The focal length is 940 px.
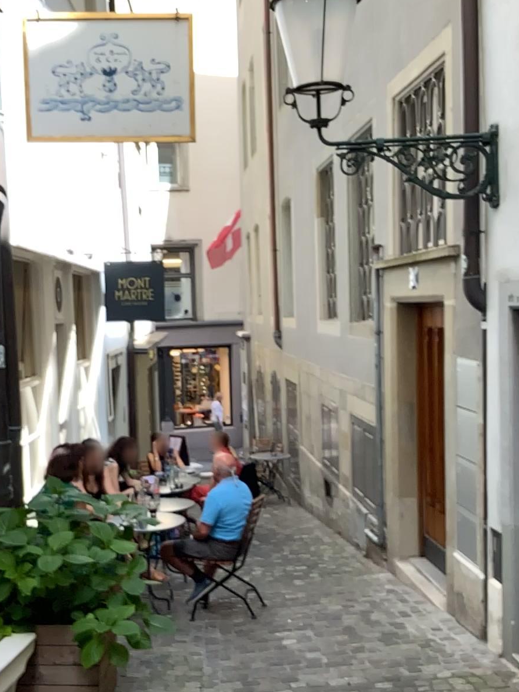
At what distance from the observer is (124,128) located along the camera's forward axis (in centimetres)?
473

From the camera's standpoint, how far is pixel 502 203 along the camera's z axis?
5.02m

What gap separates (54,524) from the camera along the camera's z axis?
448 centimetres

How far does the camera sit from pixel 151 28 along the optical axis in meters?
4.72

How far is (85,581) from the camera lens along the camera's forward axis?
4.54 metres

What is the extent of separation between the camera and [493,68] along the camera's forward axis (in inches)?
203

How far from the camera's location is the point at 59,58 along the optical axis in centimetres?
470

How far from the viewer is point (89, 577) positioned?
4.49 metres
